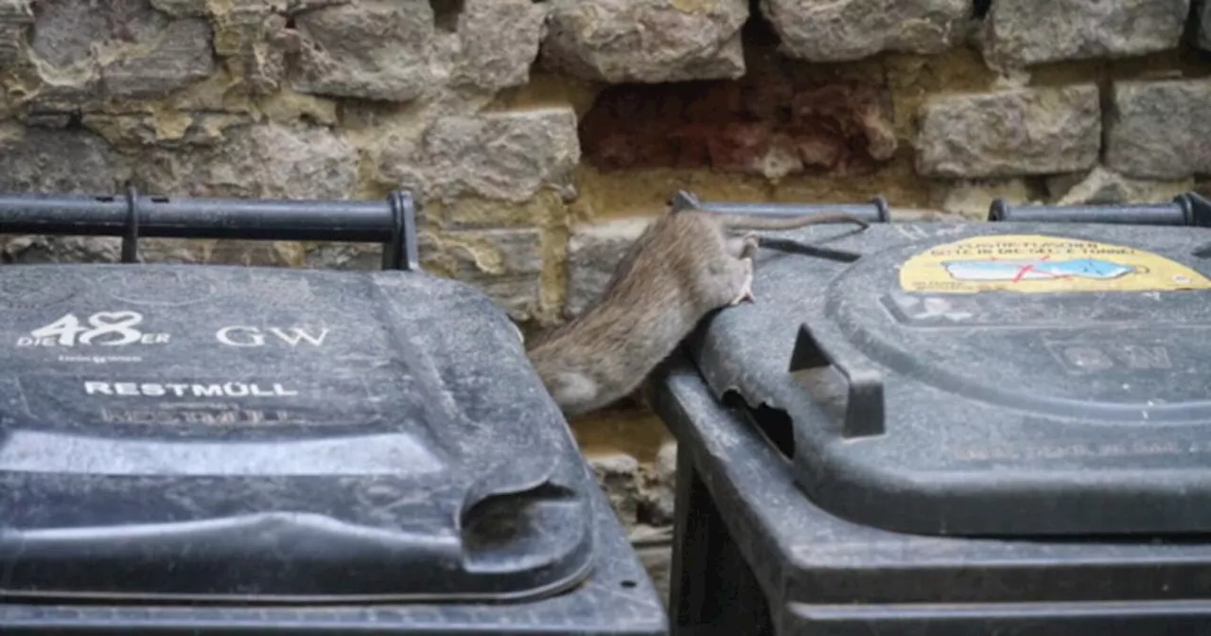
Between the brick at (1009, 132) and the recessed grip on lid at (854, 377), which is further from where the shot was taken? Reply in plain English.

When the recessed grip on lid at (854, 377) and the brick at (1009, 132) are compared by camera distance, the farther is the brick.

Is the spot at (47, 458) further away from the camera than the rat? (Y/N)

N.

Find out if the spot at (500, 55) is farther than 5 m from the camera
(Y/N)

N.

